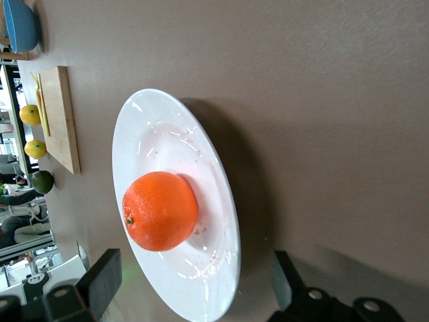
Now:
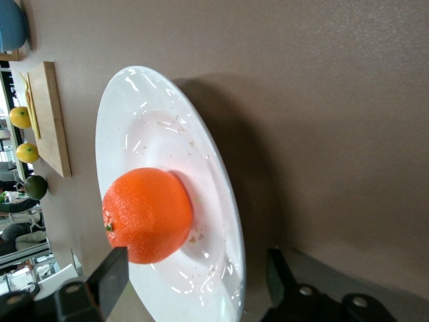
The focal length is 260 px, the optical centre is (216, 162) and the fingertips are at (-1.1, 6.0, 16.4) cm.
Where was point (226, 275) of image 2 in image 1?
[224, 262]
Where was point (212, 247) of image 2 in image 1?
[213, 239]
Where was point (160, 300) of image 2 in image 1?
[168, 284]
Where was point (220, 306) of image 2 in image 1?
[218, 288]
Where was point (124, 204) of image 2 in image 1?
[143, 202]
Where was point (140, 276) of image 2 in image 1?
[150, 263]
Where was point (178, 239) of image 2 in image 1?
[186, 231]
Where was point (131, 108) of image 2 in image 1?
[145, 119]
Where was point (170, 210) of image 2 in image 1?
[180, 207]
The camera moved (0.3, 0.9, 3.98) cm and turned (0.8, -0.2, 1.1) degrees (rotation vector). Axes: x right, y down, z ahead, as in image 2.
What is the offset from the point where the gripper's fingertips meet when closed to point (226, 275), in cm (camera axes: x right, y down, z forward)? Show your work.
In image 1: (224, 262)
Lens distortion: small
Corrected for the turn = (224, 262) rotated by (-0.8, 0.2, -1.1) degrees = (227, 266)
Shift in y = 266 − 275 = -9 px, too small to triangulate
Depth ≈ 16.8 cm
Right of the camera = (x − centre x) × depth / focal length = (226 − 216) × 16.8 / 260 = 0.6 cm
Down from the camera = (y − centre y) × depth / focal length = (275 − 162) × 16.8 / 260 = 7.3 cm
Offset = (right, down, depth) − fingertips = (0.6, 7.3, 16.8) − (-1.1, 6.0, 16.4) = (1.7, 1.3, 0.4) cm
Would the fingertips close on that exact spot? maybe
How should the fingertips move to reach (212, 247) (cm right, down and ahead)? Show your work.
In image 1: (213, 239)
Lens distortion: small
Corrected for the turn = (213, 239) rotated by (-0.8, 0.2, -1.1) degrees = (215, 243)
Shift in y = 243 − 247 = -4 px, too small to triangulate
Depth ≈ 19.7 cm
Right of the camera = (x − centre x) × depth / focal length = (212 − 216) × 19.7 / 260 = -0.3 cm
Down from the camera = (y − centre y) × depth / focal length = (247 − 162) × 19.7 / 260 = 6.4 cm
Offset = (right, down, depth) − fingertips = (-0.3, 6.4, 19.7) − (-1.1, 6.0, 16.4) = (0.8, 0.4, 3.3) cm
Would the fingertips close on that exact spot? no
